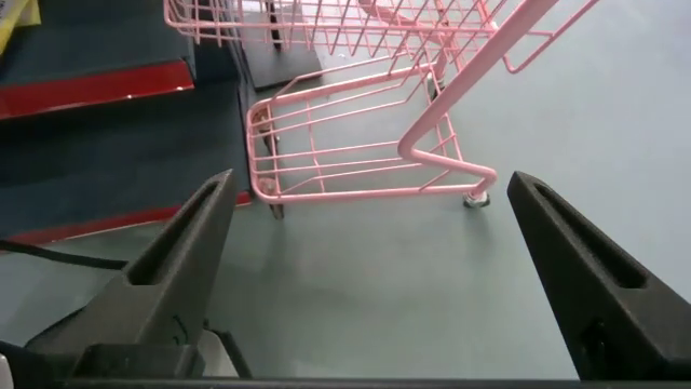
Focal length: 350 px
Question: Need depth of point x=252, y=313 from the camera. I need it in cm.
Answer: 90.2 centimetres

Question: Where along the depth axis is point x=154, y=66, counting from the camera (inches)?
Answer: 20.0 inches

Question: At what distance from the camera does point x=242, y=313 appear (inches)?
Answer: 35.5 inches

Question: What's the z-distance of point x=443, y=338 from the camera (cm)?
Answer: 92.2 centimetres

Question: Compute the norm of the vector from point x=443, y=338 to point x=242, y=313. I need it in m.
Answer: 0.523 metres

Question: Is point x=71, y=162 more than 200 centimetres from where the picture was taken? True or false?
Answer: False

